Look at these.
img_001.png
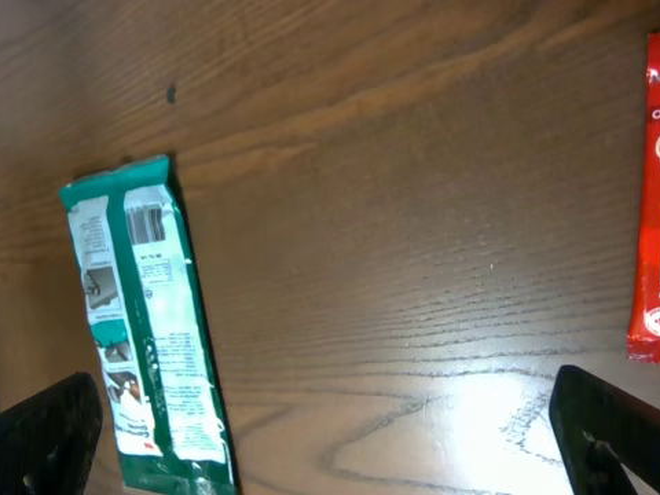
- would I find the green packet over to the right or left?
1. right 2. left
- 2.
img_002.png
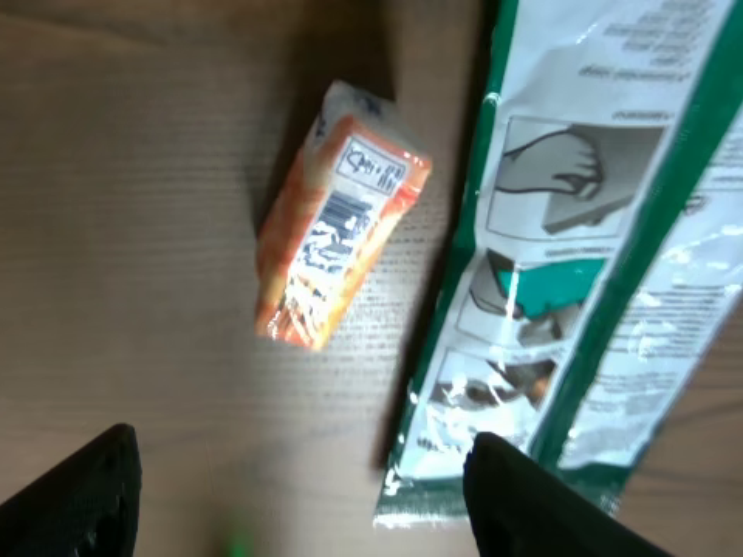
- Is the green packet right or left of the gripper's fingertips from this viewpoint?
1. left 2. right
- 2.
